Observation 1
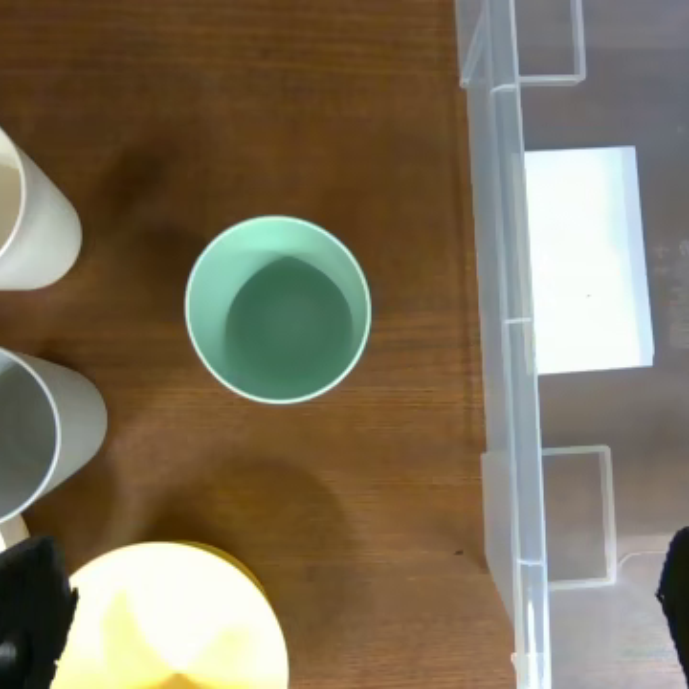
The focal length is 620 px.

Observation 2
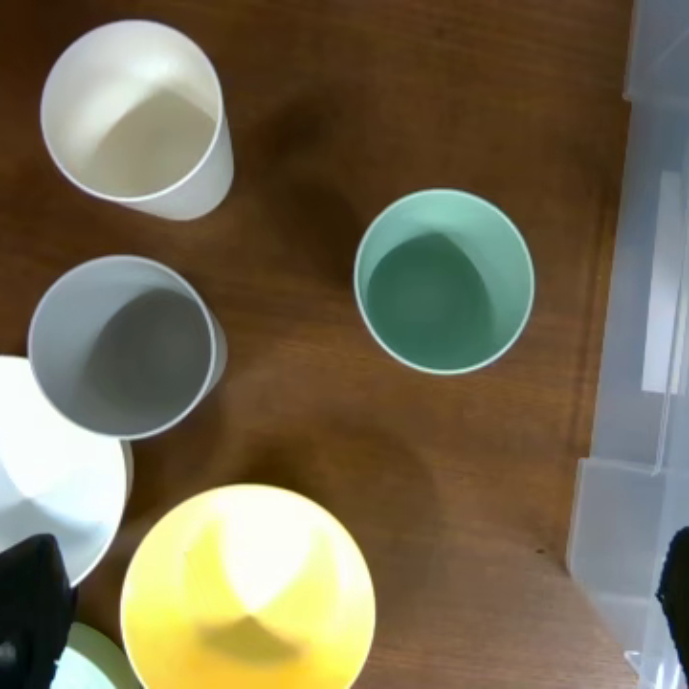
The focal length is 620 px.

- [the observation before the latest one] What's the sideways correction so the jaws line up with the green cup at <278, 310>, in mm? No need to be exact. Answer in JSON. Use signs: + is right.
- {"right_mm": -51}
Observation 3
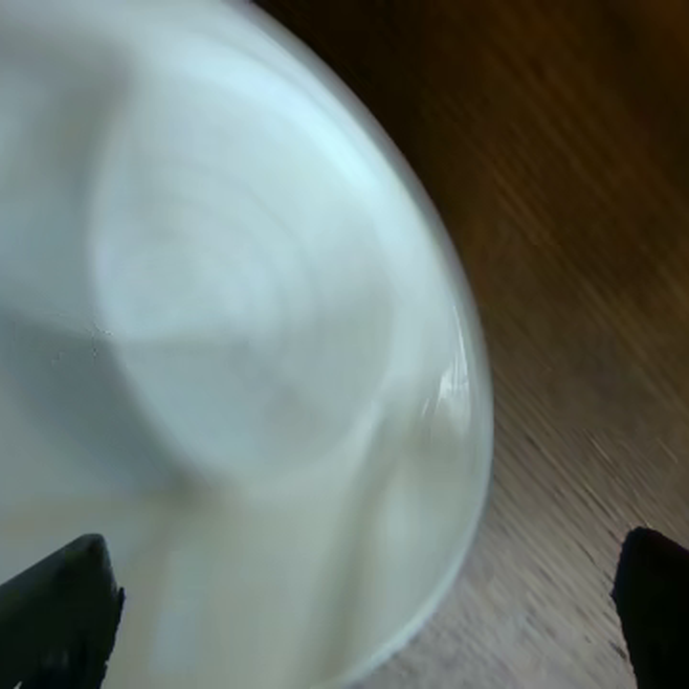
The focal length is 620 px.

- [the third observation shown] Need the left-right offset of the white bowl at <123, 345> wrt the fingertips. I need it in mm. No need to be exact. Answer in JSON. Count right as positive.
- {"right_mm": -53}
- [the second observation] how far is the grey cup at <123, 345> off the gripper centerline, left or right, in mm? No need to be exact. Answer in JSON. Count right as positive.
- {"right_mm": -133}
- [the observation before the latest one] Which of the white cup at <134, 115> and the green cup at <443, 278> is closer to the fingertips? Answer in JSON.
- {"value": "green cup"}
